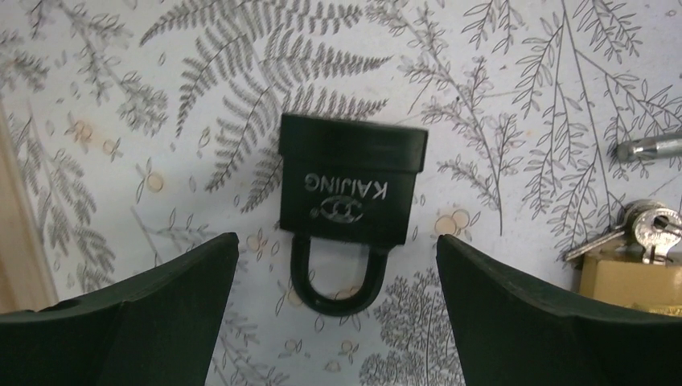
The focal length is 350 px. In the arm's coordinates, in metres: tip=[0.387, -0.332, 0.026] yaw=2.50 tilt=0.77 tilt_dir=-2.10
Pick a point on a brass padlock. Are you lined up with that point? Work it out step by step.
Brass padlock: at (630, 279)
Going straight down, the gripper lands at: (337, 240)
Gap right in the picture ≈ 0.120 m
Gap up in the picture ≈ -0.014 m
Picture right, in the arm's axes = (cos(yaw), sin(yaw)) = (cos(2.50), sin(2.50)) = (-0.801, 0.598)
Picture up, in the arm's axes = (-sin(yaw), cos(yaw)) = (-0.598, -0.801)
Move = gap right · picture right + gap up · picture up = 0.120 · (-0.801, 0.598) + (-0.014) · (-0.598, -0.801) = (-0.088, 0.083) m
Goal = tip + move = (0.387, -0.332) + (-0.088, 0.083) = (0.299, -0.249) m
Distance to move = √((-0.088)² + 0.083²) = 0.121 m
Lined up (within 0.02 m)? 0.121 ≥ 0.02, so no
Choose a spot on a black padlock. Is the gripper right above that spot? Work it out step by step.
Black padlock: at (354, 161)
Going straight down, the gripper lands at: (337, 240)
Gap right in the picture ≈ 0.008 m
Gap up in the picture ≈ 0.035 m
Picture right, in the arm's axes = (cos(yaw), sin(yaw)) = (cos(2.50), sin(2.50)) = (-0.801, 0.598)
Picture up, in the arm's axes = (-sin(yaw), cos(yaw)) = (-0.598, -0.801)
Move = gap right · picture right + gap up · picture up = 0.008 · (-0.801, 0.598) + 0.035 · (-0.598, -0.801) = (-0.027, -0.023) m
Goal = tip + move = (0.387, -0.332) + (-0.027, -0.023) = (0.360, -0.355) m
Distance to move = √((-0.027)² + (-0.023)²) = 0.035 m
Lined up (within 0.02 m)? 0.035 ≥ 0.02, so no
